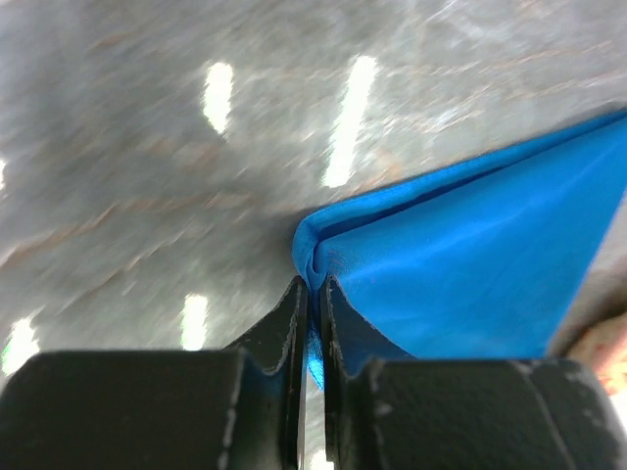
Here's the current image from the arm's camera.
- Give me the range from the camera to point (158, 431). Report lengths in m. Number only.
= 0.030
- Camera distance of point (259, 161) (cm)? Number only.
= 12.4
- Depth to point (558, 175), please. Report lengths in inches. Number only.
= 8.0
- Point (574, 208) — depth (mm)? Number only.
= 228
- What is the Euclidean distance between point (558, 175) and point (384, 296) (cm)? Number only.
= 11.5
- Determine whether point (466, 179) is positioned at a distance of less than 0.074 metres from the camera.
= no
